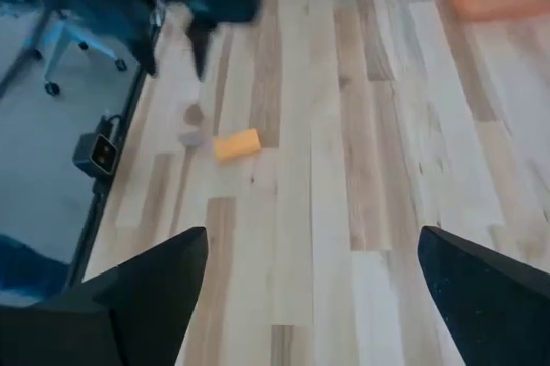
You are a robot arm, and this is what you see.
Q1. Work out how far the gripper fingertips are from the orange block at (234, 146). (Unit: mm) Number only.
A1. 353

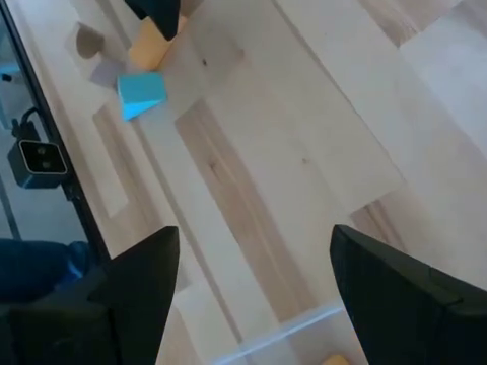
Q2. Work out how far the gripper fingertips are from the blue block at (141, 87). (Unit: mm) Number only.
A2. 246

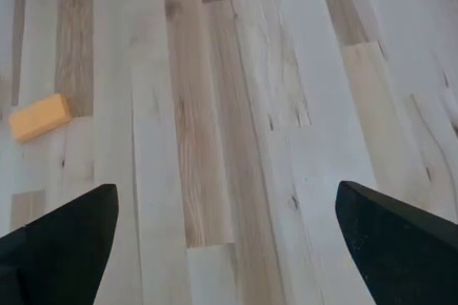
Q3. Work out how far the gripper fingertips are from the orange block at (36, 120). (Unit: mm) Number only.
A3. 307

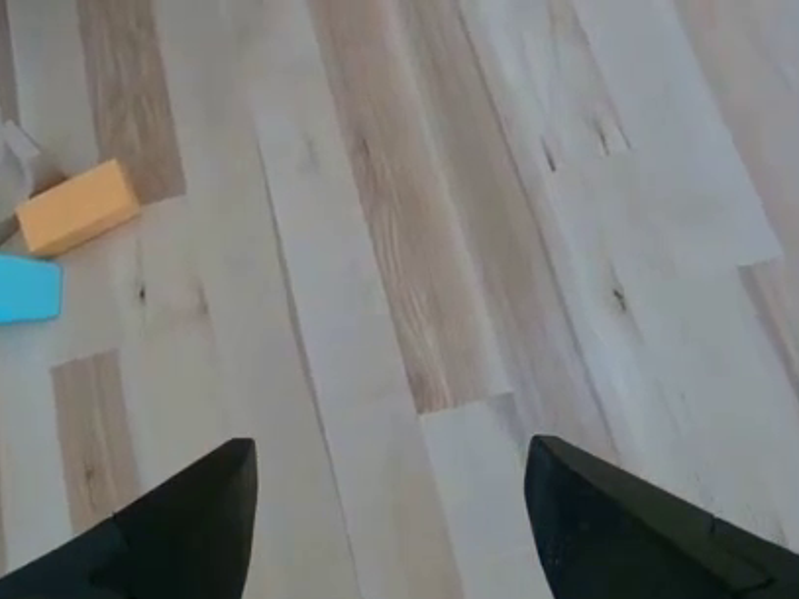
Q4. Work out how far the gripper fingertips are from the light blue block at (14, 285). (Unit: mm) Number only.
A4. 284

